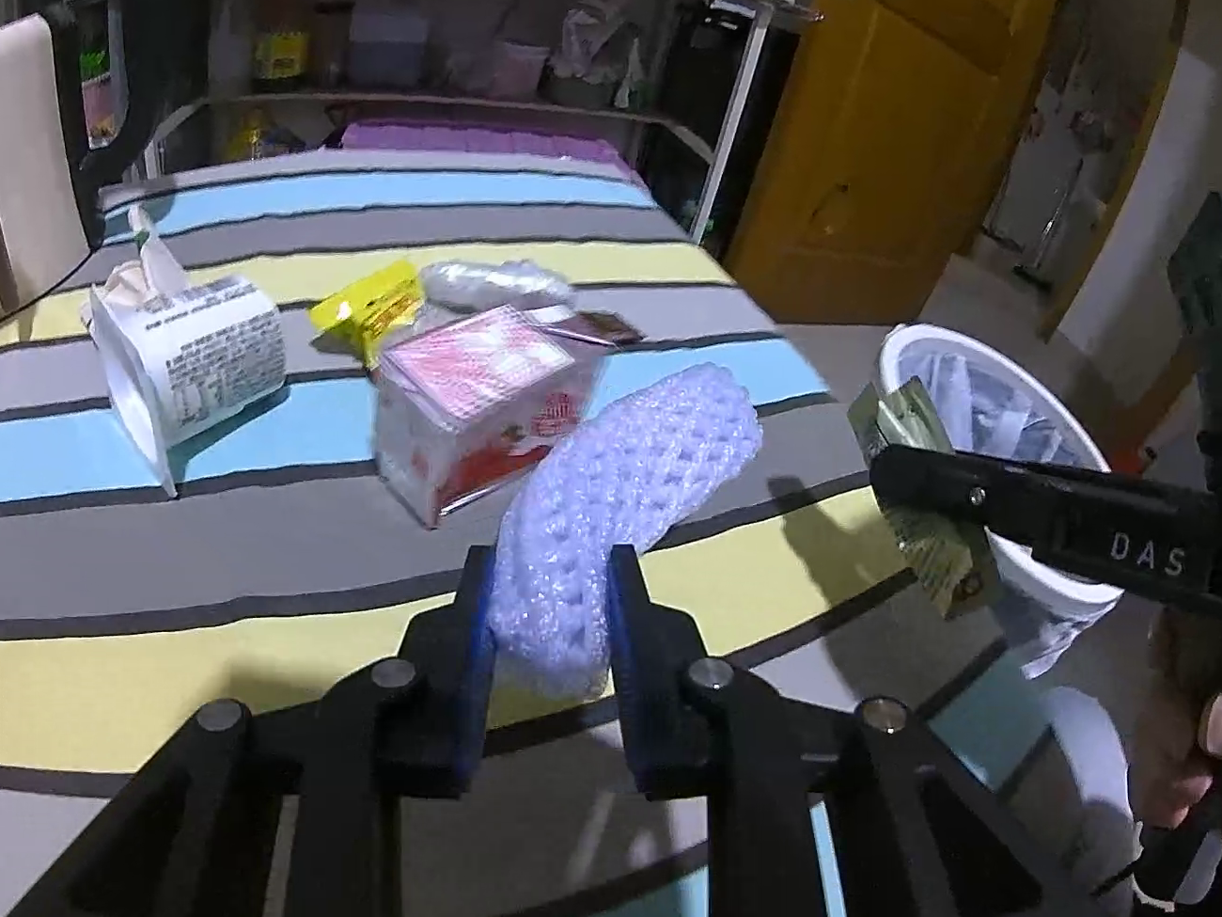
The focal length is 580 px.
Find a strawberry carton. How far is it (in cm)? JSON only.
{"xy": [479, 397], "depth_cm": 16.0}
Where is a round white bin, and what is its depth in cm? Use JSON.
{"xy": [992, 405], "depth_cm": 37.5}
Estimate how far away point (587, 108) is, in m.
1.091
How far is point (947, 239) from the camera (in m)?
1.326
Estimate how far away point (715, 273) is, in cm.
35.2
